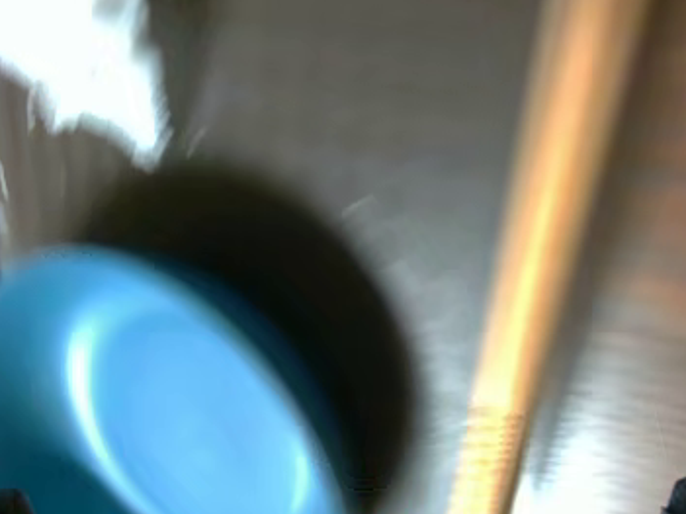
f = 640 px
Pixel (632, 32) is 0 mm above the work surface.
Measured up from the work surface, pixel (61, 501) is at 32 mm.
